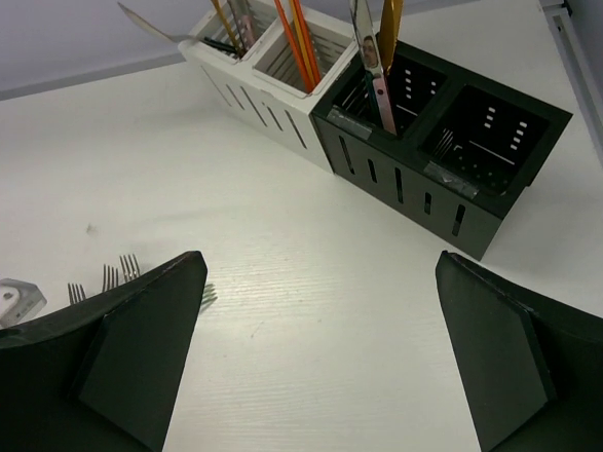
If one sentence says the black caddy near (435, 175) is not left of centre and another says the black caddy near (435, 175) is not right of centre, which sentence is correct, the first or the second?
the first
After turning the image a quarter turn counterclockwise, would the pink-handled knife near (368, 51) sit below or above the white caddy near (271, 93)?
above
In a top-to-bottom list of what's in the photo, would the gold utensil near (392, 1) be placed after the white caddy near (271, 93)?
no
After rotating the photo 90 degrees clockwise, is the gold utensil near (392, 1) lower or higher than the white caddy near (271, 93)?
lower
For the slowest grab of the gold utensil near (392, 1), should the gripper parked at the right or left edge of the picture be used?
left
